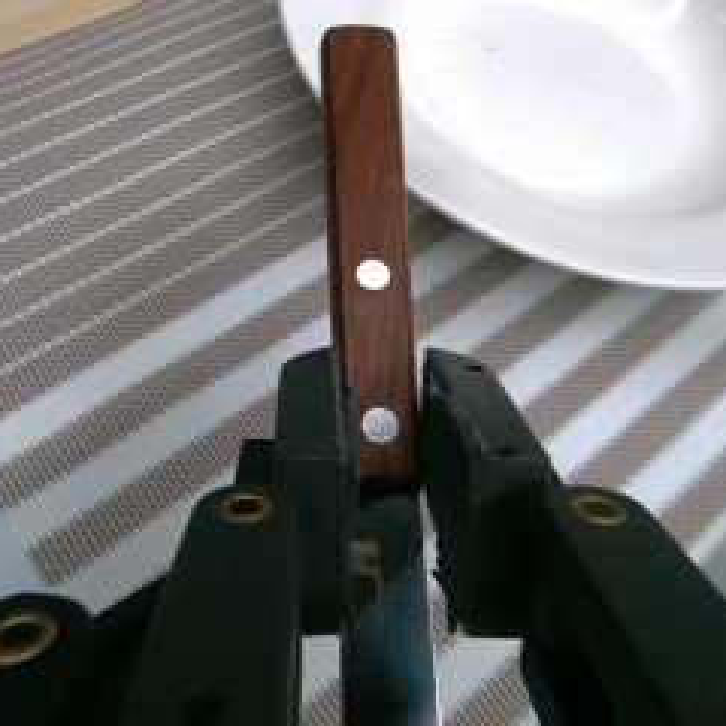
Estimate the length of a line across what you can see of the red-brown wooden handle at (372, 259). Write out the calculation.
True size ≈ 1.2 cm
Edge pixels: (331, 262), (407, 258)
Apparent size = √((407 - 331)² + (262 - 258)²) = 76 px
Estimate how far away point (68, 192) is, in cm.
20.2
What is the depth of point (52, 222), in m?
0.197
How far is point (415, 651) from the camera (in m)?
0.085
